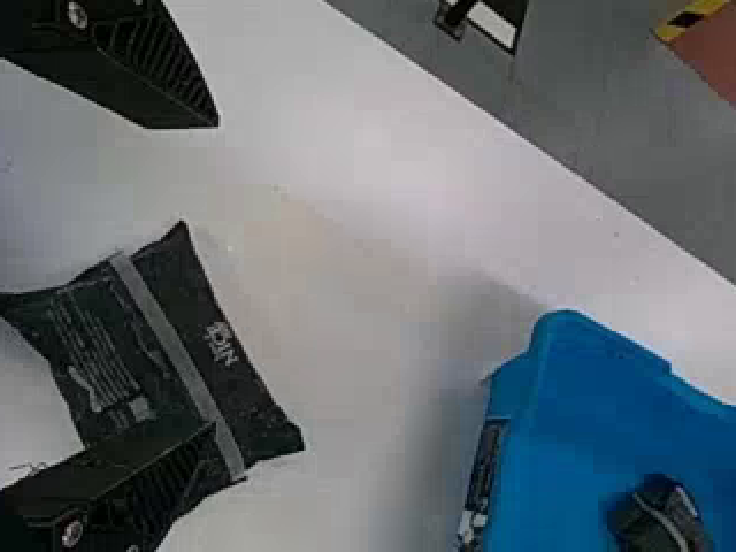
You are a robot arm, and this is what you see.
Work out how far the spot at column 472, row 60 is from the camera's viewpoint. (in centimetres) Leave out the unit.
153.8

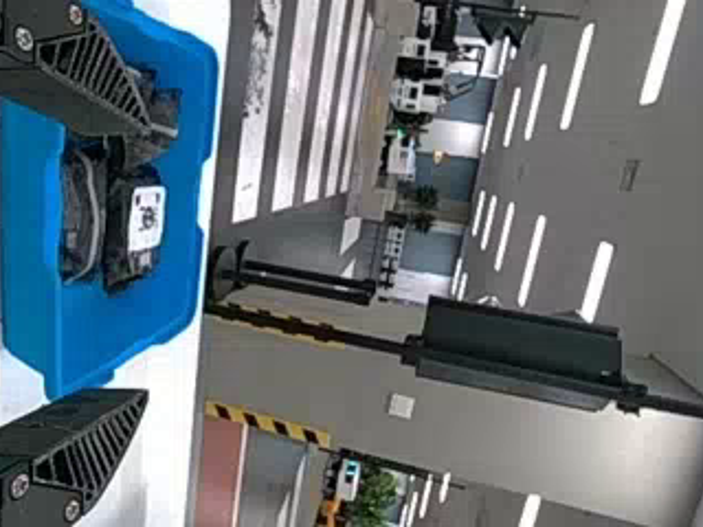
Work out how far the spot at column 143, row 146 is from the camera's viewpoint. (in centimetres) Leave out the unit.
44.9

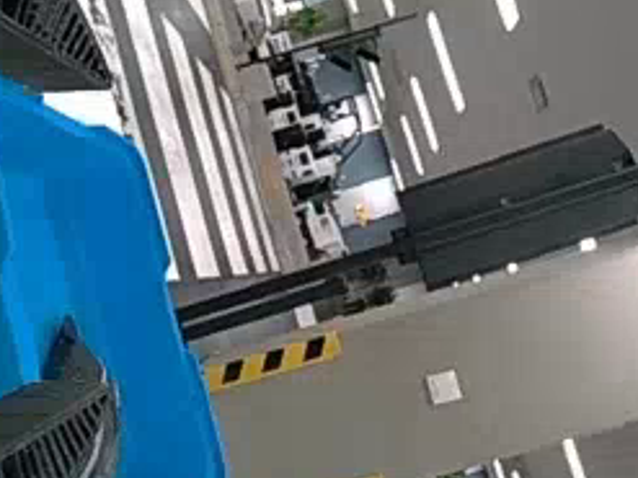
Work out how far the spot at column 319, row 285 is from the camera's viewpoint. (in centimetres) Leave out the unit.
256.5

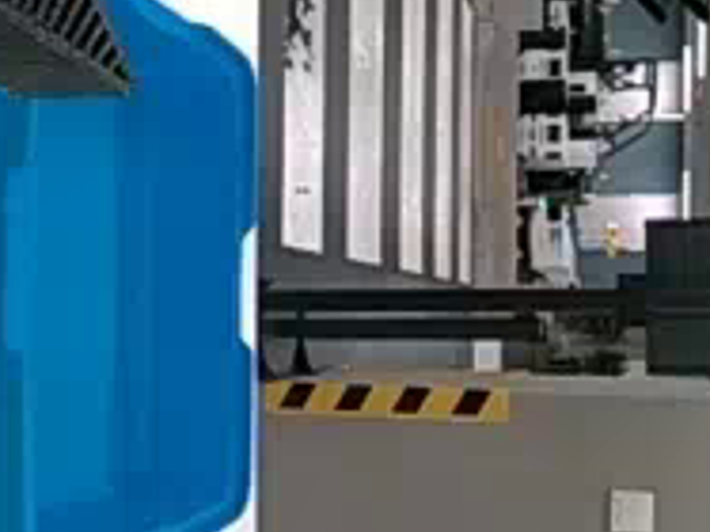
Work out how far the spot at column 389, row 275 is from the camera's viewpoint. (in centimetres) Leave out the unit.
428.7

